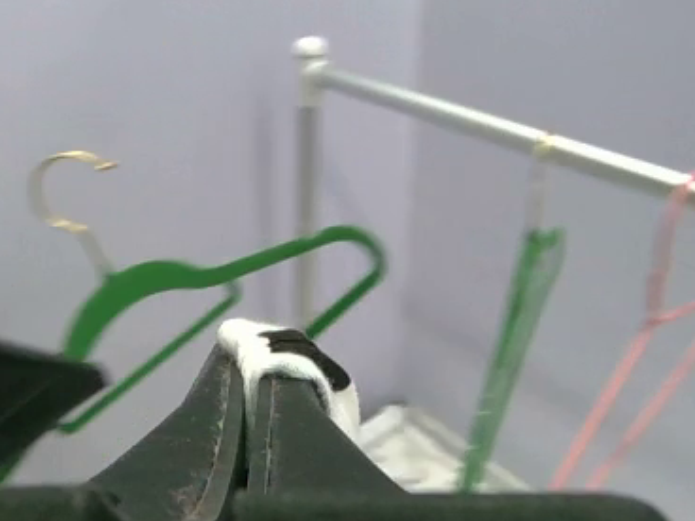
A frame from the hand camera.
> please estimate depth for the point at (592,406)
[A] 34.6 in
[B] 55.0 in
A
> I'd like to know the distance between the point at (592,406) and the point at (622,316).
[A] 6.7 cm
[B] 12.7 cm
B
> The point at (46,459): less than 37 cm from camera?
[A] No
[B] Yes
A
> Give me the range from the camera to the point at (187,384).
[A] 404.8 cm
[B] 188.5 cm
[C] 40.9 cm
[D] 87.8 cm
D
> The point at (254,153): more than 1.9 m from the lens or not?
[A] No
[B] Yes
A
